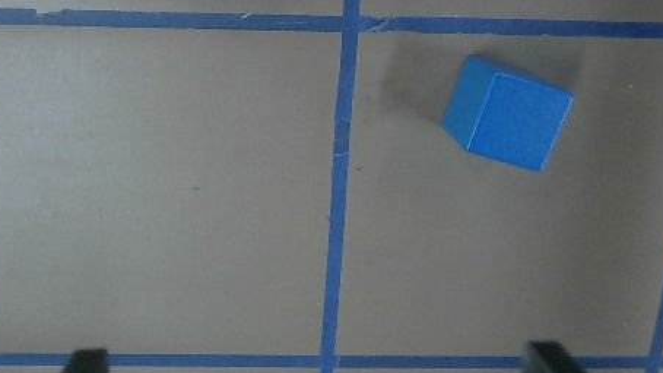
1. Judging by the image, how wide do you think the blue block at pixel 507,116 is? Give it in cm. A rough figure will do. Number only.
7
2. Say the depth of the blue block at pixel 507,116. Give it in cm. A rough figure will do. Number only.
38
